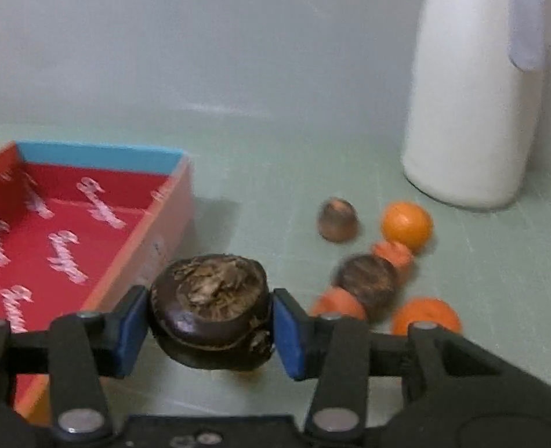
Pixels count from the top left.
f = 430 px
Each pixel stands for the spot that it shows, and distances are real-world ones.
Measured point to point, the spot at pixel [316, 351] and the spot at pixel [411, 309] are 0.15 m apart.
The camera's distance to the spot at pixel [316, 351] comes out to 0.10 m.
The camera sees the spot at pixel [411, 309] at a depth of 0.23 m.
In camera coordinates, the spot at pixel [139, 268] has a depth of 0.23 m.
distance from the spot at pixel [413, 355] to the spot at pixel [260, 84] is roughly 0.45 m
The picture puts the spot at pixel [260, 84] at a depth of 0.49 m.
